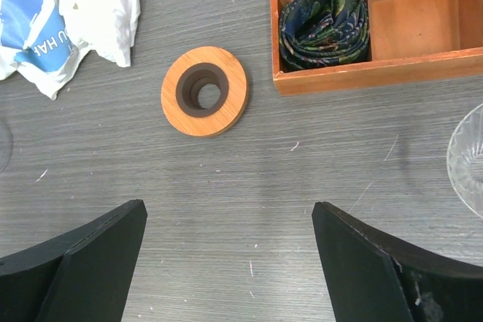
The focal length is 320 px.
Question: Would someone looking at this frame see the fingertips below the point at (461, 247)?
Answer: No.

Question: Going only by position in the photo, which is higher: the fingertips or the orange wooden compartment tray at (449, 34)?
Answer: The orange wooden compartment tray at (449, 34).

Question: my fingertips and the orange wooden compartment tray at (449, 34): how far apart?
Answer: Roughly 0.290 m.

